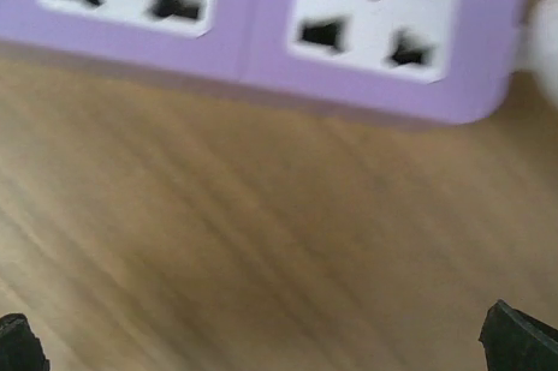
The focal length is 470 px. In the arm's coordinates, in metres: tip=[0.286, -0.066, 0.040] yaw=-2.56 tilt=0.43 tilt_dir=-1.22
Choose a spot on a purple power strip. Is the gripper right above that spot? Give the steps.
Purple power strip: pixel (352, 0)
Going straight down, the gripper lands at: (250, 294)
Gap right in the picture ≈ 0.020 m
Gap up in the picture ≈ 0.071 m
Picture right, in the arm's axes = (cos(yaw), sin(yaw)) = (cos(-2.56), sin(-2.56)) = (-0.836, -0.549)
Picture up, in the arm's axes = (-sin(yaw), cos(yaw)) = (0.549, -0.836)
Move = gap right × picture right + gap up × picture up = 0.020 × (-0.836, -0.549) + 0.071 × (0.549, -0.836) = (0.022, -0.070) m
Target = tip + move = (0.286, -0.066) + (0.022, -0.070) = (0.308, -0.136) m
Length of the move = √(0.022² + (-0.070)²) = 0.073 m
Lined up (within 0.02 m)? 0.073 ≥ 0.02, so no
